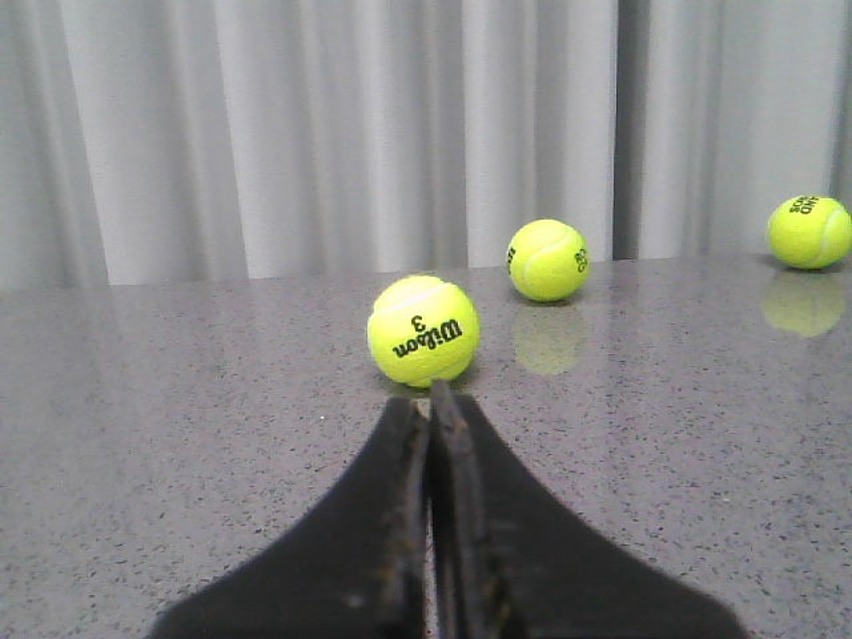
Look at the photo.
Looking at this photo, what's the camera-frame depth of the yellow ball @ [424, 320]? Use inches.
About 15 inches
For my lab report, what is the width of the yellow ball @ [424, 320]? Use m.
About 0.07 meters
